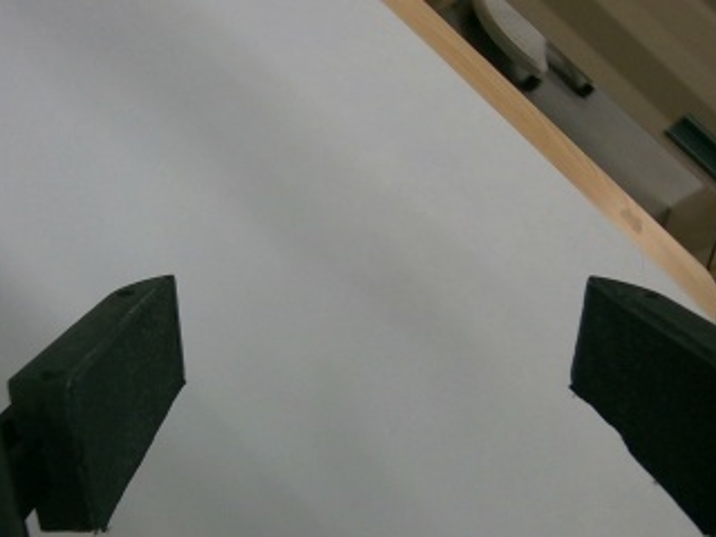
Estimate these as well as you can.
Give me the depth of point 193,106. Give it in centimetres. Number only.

24.2

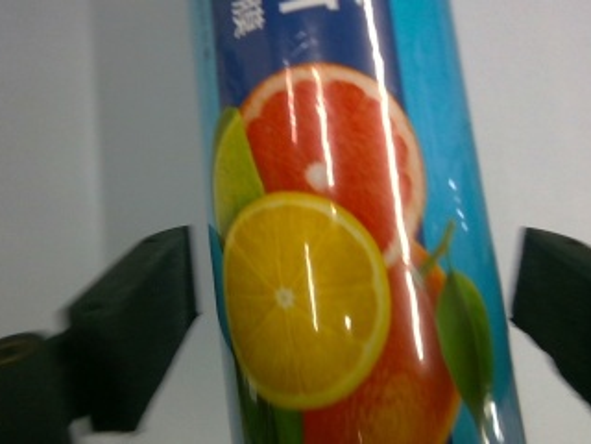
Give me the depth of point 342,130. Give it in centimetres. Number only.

9.2

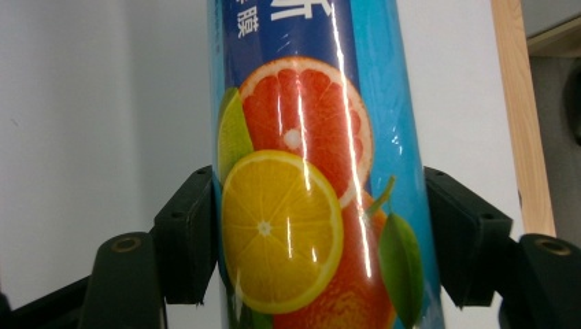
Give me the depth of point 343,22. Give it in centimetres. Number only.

7.4

